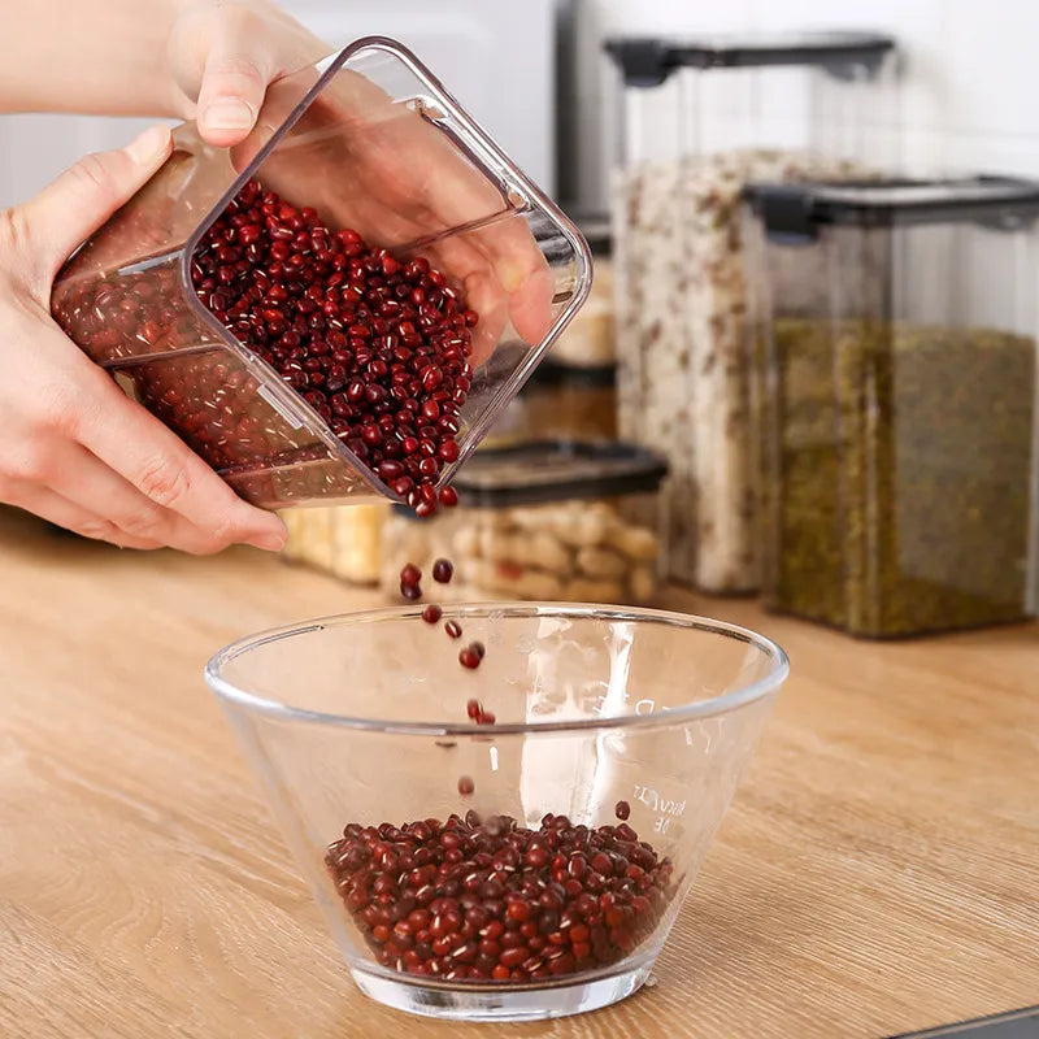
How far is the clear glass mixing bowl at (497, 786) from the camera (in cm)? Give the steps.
Edges: (204, 676), (787, 676)
True size ≈ 16.3 cm
Apparent size = 787 - 204 = 583 px
Focal length ≈ 3820 px
Depth = focal length × true size / apparent size = 3820 × 16.3 / 583 = 106.8 cm
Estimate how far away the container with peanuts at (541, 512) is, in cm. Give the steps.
Edges: (382, 527), (660, 534)
True size ≈ 11.1 cm
Apparent size = √((660 - 382)² + (534 - 527)²) = 278 px
Depth = focal length × true size / apparent size = 3820 × 11.1 / 278 = 152.5 cm
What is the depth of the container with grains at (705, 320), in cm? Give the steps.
Edges: (747, 41), (754, 591)
True size ≈ 22.5 cm
Apparent size = √((754 - 747)² + (591 - 41)²) = 550 px
Depth = focal length × true size / apparent size = 3820 × 22.5 / 550 = 156.3 cm
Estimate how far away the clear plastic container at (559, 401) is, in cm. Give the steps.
Edges: (488, 432), (617, 426)
True size ≈ 5.7 cm
Apparent size = √((617 - 488)² + (432 - 426)²) = 129 px
Depth = focal length × true size / apparent size = 3820 × 5.7 / 129 = 168.8 cm
